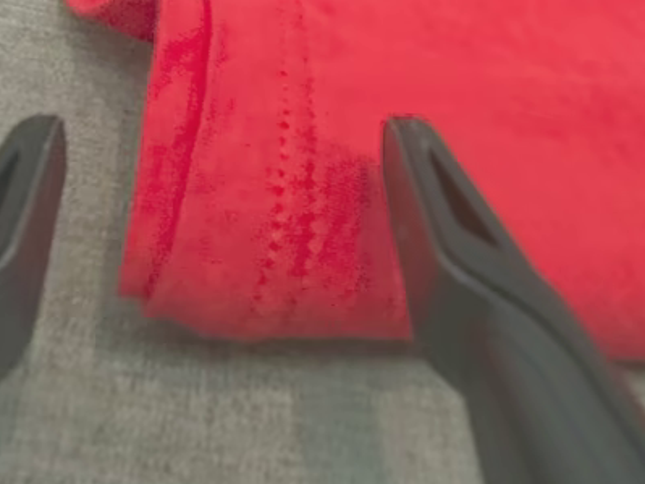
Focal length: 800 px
Tell me the distance from the camera to the spot at pixel (10, 115). In cm, please. No need to be exact. Reply in plain English.

Looks like 12 cm.

is the spot at pixel (534, 18) more distant from the lens than the spot at pixel (369, 220)

yep

How far does the spot at pixel (608, 251) lie from the point of view of this shot in cm? No need to be exact. Reply in plain English.

Maybe 13 cm.

